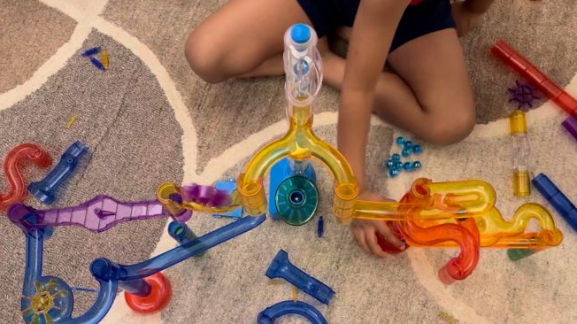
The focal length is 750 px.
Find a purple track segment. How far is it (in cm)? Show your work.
Position in the image: (88, 213)
Endpoints: (8, 217), (162, 210)
Size in pixels = √((162 − 8)² + (217 − 210)²) = 154 px
Physical size ≈ 21.1 cm
Distance from the camera = focal length × physical size / size in pixels = 750 × 21.1 / 154 = 102.8 cm
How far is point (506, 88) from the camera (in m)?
1.369
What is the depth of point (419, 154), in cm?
131.6
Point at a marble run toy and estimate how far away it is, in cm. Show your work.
Position in the image: (345, 183)
Endpoints: (165, 183), (554, 243)
Size in pixels = √((554 − 165)² + (243 − 183)²) = 394 px
Physical size ≈ 51.6 cm
Distance from the camera = focal length × physical size / size in pixels = 750 × 51.6 / 394 = 98.2 cm
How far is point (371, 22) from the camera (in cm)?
103.0
